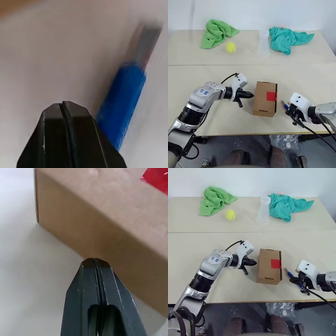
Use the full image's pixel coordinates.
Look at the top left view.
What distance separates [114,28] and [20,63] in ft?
0.180

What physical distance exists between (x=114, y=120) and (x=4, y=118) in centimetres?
5.7

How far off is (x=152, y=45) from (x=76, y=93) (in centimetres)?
4.9

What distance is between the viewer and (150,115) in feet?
0.393

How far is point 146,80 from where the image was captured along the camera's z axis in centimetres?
12.3

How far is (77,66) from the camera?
0.122 m

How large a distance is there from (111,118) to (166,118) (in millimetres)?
29

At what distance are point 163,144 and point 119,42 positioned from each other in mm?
57

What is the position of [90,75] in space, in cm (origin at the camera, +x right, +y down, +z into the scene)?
(0.3, -0.5, 12.2)

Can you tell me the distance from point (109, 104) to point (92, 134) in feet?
0.165

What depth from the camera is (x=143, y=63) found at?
125 millimetres

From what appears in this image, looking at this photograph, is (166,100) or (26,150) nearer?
(26,150)

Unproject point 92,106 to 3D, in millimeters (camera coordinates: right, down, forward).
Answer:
(4, 12, 120)

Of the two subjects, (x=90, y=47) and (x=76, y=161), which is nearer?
(x=76, y=161)

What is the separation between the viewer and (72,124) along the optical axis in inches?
2.81

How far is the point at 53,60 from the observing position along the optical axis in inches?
4.78

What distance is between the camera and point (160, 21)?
0.423ft

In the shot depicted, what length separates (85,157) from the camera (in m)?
0.062

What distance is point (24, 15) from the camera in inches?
4.91

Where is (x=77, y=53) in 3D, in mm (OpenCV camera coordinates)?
(-4, -17, 123)
